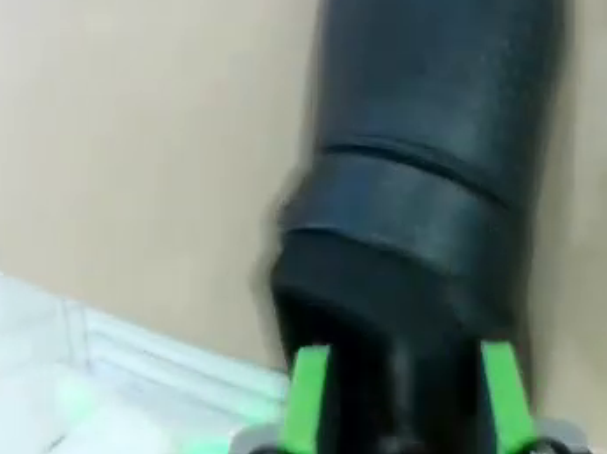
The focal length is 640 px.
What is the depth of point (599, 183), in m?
0.220
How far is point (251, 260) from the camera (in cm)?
28.7
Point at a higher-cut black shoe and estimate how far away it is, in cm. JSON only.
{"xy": [399, 270], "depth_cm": 14.1}
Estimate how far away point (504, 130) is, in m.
0.170
